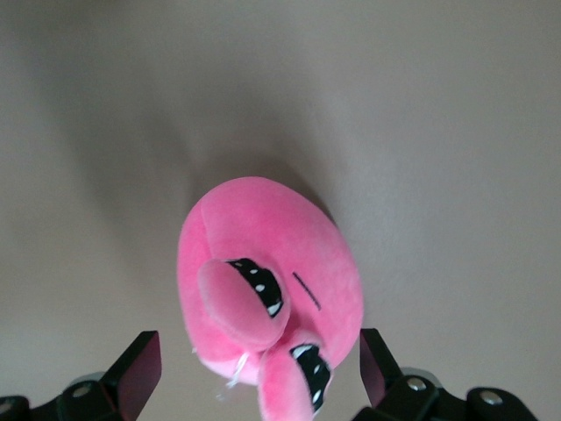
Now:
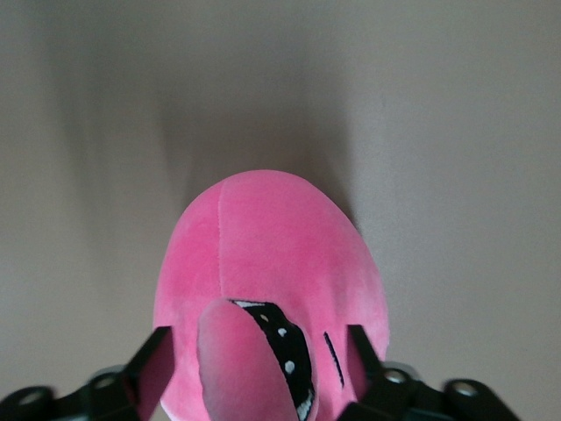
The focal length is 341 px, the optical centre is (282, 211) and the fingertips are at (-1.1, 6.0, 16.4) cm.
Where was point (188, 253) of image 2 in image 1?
[190, 248]
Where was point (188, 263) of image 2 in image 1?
[191, 254]
